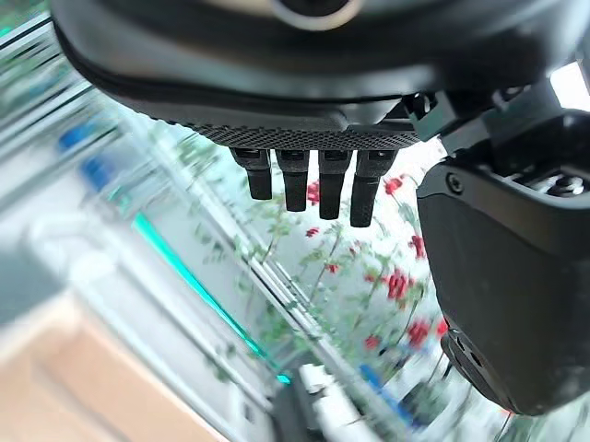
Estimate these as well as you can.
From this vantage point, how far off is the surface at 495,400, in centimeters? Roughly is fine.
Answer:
approx. 12 centimeters
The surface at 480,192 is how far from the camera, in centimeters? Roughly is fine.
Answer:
approx. 6 centimeters
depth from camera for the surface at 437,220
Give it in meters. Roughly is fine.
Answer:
approx. 0.08 meters
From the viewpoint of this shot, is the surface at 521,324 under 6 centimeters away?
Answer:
nope
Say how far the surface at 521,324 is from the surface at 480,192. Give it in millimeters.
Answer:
approx. 51 millimeters
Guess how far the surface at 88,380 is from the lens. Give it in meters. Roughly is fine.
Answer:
approx. 0.28 meters
